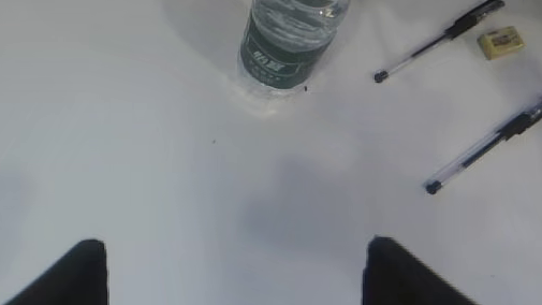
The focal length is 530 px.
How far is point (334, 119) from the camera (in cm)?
42.0
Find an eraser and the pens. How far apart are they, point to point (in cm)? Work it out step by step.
Eraser: at (499, 42), depth ≈ 45.6 cm
Pens: at (440, 41), depth ≈ 45.8 cm
Gap across the image ≈ 5.0 cm
Depth gap = 45.8 − 45.6 = 0.2 cm
Straight-line distance = √(gap across the image² + depth gap²) = √(5.0² + 0.2²) = 5.0 cm
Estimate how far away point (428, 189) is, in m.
0.41
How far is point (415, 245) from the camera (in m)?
0.39
